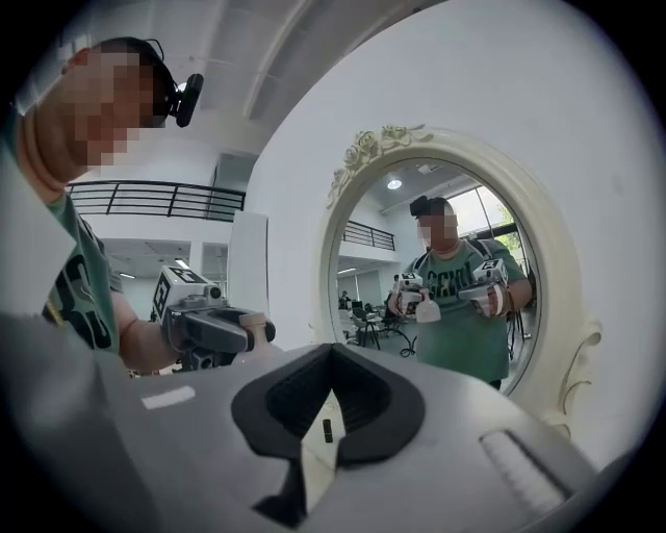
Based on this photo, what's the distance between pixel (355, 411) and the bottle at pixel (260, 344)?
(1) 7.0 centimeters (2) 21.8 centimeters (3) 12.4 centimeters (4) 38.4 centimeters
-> (3) 12.4 centimeters
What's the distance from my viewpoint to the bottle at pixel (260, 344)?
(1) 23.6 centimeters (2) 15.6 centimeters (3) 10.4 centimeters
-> (2) 15.6 centimeters
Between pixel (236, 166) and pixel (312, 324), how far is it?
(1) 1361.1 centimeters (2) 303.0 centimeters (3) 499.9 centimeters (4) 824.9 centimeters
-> (3) 499.9 centimeters
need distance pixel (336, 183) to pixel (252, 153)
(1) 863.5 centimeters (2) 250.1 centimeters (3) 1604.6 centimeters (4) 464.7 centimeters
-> (4) 464.7 centimeters
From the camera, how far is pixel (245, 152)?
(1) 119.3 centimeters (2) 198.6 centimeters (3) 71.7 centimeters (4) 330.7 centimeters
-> (4) 330.7 centimeters
